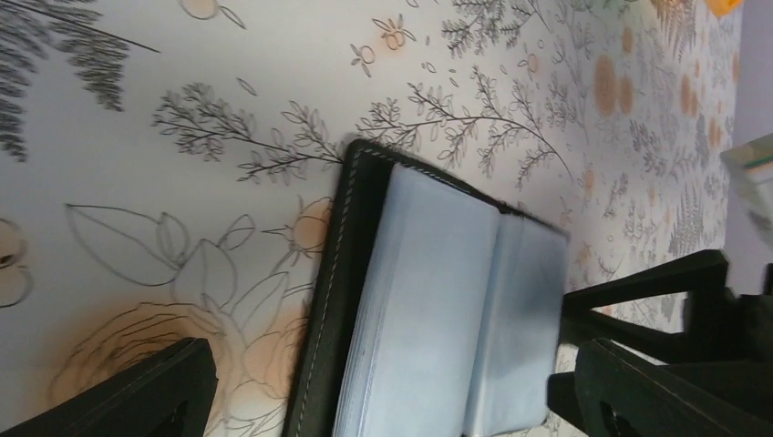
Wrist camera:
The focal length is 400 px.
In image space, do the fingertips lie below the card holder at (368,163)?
Yes.

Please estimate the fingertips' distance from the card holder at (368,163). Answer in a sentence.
The card holder at (368,163) is located 6.2 cm from the end effector's fingertips.

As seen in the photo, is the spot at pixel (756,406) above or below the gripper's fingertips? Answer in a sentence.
The spot at pixel (756,406) appears below the gripper's fingertips in the photo.

